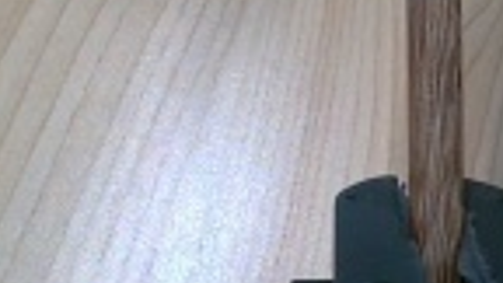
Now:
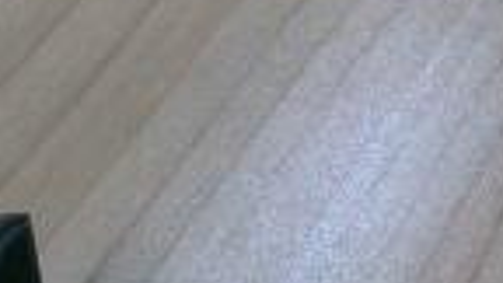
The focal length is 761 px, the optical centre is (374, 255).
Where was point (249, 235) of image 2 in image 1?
out of view
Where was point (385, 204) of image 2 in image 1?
out of view
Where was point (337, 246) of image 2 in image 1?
out of view
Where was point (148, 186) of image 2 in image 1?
out of view
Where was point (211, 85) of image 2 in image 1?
out of view
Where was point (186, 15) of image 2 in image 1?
out of view
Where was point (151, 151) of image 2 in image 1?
out of view
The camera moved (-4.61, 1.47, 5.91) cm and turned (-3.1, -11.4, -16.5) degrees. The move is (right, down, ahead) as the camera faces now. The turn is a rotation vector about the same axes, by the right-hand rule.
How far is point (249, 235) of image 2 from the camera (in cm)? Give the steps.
Match in image 1: out of view, so can't triangulate
Depth ≈ 10.5 cm
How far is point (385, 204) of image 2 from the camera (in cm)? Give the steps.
Match in image 1: out of view, so can't triangulate
Depth ≈ 10.7 cm
